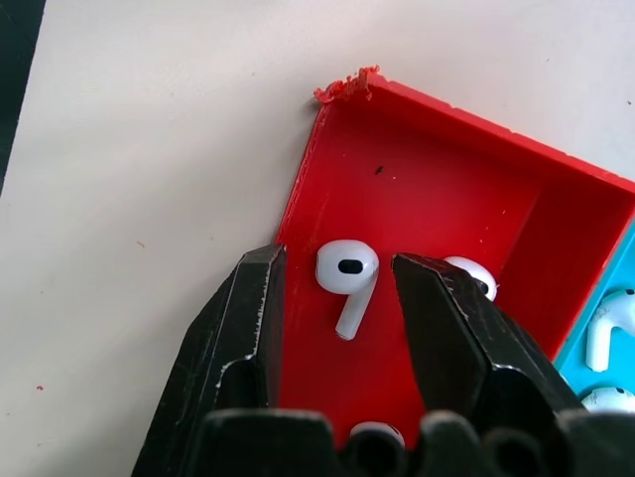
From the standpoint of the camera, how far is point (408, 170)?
0.362 ft

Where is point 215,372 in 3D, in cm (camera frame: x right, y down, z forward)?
(-1.5, 2.1, 6.0)

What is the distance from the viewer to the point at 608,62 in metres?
0.11

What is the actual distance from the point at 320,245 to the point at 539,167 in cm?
6.1

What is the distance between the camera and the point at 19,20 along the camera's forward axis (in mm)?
92

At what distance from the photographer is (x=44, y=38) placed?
0.10 meters

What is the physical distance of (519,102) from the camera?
111 millimetres

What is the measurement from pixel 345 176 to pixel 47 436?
12.3cm

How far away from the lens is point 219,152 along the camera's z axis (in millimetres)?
106

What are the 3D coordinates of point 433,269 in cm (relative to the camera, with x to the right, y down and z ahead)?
(2.7, 0.7, 8.8)

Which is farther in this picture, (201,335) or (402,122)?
(402,122)

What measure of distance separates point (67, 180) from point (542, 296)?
13.1 centimetres

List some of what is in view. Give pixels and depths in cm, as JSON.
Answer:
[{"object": "tiny glossy white earbud", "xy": [347, 283], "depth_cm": 10.6}]

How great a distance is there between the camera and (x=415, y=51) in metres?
0.10

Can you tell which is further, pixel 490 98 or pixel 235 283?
pixel 490 98

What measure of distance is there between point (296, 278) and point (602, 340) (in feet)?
0.33

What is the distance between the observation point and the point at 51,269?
0.359ft

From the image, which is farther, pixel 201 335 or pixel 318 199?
pixel 318 199
